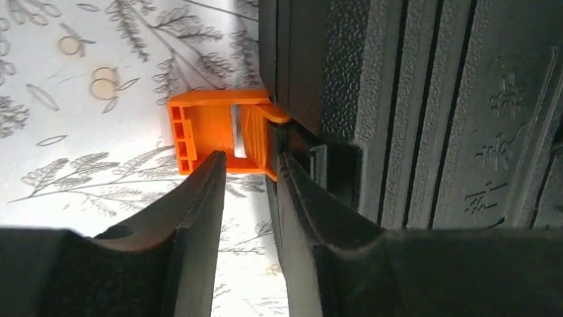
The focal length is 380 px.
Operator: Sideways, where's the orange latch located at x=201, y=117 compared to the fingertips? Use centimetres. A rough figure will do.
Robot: The side offset from the fingertips to the orange latch located at x=201, y=117 works out to 2 cm left.
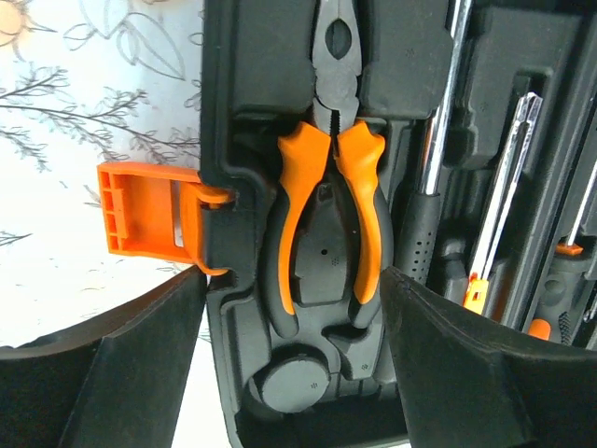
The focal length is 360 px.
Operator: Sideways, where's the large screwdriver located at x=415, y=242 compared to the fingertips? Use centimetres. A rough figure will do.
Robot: The side offset from the fingertips to the large screwdriver located at x=415, y=242 works out to 5 cm right.
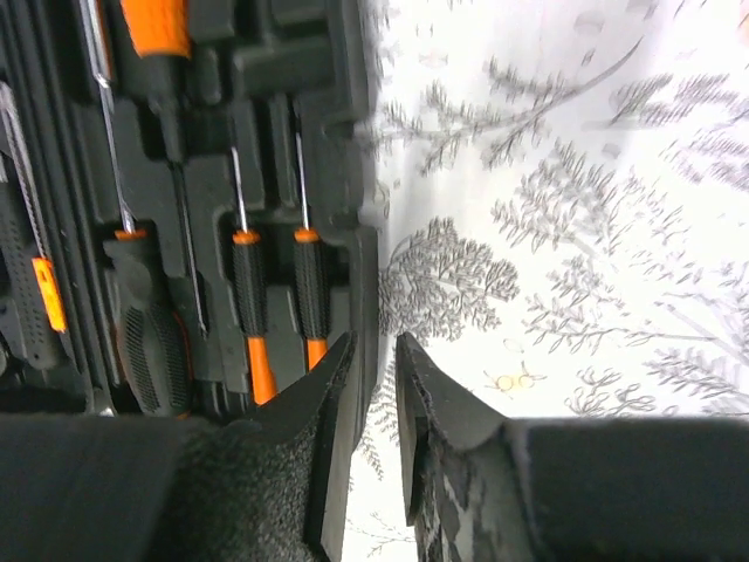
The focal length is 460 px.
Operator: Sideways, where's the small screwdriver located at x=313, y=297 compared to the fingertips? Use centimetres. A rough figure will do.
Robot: The side offset from the fingertips to the small screwdriver located at x=313, y=297 works out to 3 cm left.
